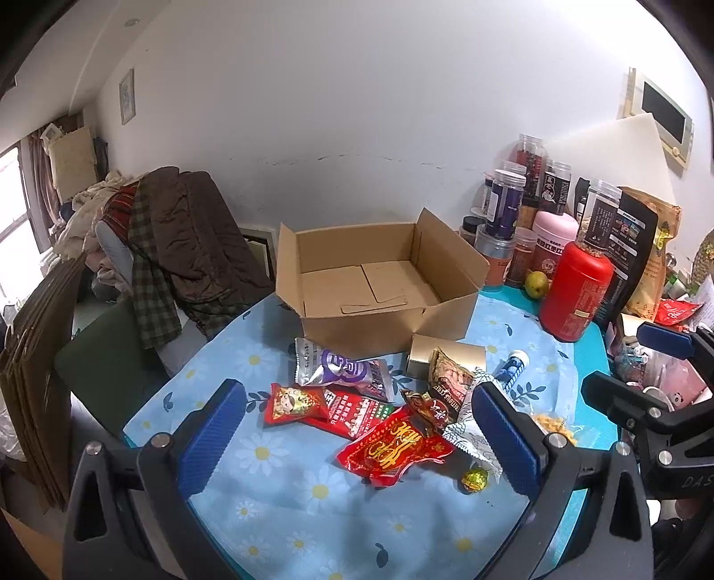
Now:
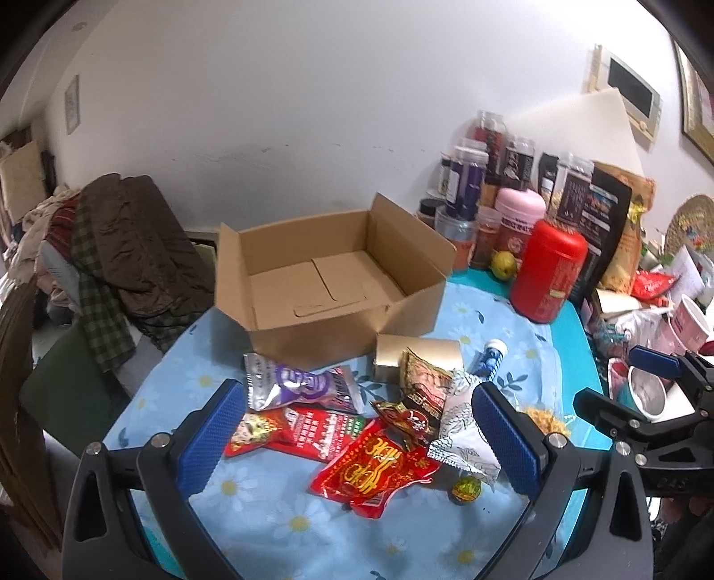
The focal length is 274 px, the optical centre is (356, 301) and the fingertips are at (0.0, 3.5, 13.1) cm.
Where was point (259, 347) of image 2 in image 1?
[308, 333]
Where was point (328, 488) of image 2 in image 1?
[352, 462]
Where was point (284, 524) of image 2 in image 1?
[306, 490]
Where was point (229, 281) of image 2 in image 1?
[287, 273]
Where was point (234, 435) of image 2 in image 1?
[277, 405]
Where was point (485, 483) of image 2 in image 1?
[491, 474]
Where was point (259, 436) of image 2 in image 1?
[299, 408]
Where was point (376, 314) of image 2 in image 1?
[413, 315]
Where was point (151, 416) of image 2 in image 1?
[200, 385]
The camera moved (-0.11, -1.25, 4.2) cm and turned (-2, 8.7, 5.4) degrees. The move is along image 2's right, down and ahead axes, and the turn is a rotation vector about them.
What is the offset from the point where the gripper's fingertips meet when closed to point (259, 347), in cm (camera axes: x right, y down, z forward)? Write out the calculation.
Same point in image 1: (308, 333)
Lens distortion: too large to triangulate
Depth by eye ~ 26.2 cm
Right of the camera ~ -9.8 cm
Down from the camera ~ 4.7 cm
From the fingertips = (right, down, depth) - fingertips = (-9.8, 4.7, 26.2) - (0.0, 3.5, 13.1) = (-9.8, 1.2, 13.1) cm
Between the fingers? no
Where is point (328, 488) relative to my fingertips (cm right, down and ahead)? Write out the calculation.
Same point in image 1: (352, 462)
Lens distortion: too large to triangulate
Depth by eye ~ 19.7 cm
Right of the camera ~ -2.4 cm
Down from the camera ~ 16.2 cm
From the fingertips = (right, down, depth) - fingertips = (-2.4, 16.2, 19.7) - (0.0, 3.5, 13.1) = (-2.4, 12.7, 6.6) cm
Between the fingers? no
